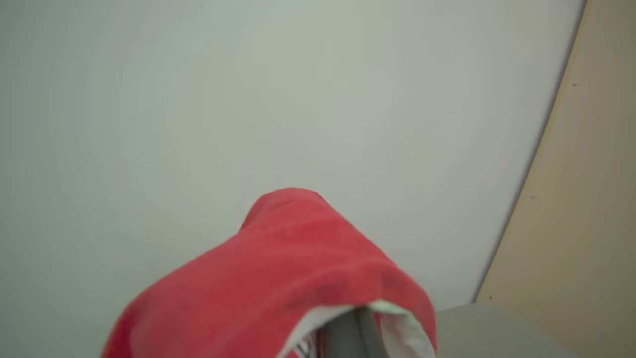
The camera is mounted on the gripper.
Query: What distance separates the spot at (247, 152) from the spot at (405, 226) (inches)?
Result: about 20.4 inches
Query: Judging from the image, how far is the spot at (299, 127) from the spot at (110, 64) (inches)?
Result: about 13.8 inches
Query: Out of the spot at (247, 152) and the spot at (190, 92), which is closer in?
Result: the spot at (190, 92)
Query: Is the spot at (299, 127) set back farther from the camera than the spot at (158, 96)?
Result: yes
